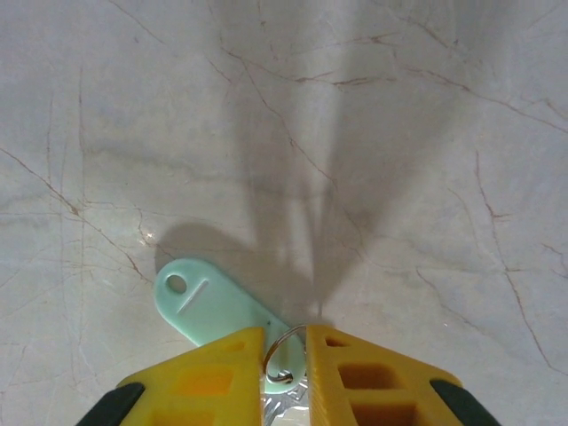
How far back from the lens is the desk at pixel x=399, y=178?

About 83 mm.

Let me know the depth of the teal key at pixel x=208, y=303.

About 97 mm.

How much distance separates the camera from the point at x=286, y=193?

About 88 mm.

Depth estimate for the point at x=324, y=141, please.

About 83 mm.

What's the length of the vector from the point at x=203, y=40 to the teal key at pixel x=208, y=303?

About 67 mm.

how far away is the point at x=362, y=29 from the camera in this shot

About 76 mm.

is the camera less than 40 mm away from the point at x=428, y=181

Nope.

